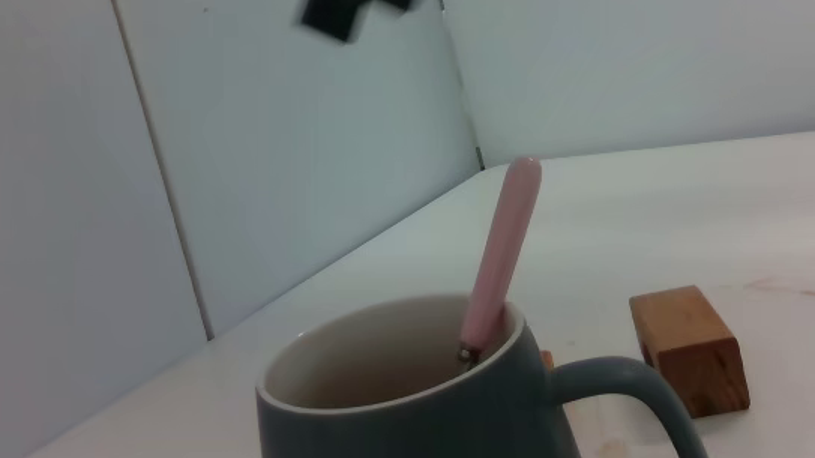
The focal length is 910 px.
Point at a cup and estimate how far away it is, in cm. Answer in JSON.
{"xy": [425, 412], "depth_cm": 20.8}
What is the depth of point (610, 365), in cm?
22.9
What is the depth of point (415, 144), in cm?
76.9
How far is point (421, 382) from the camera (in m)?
0.255
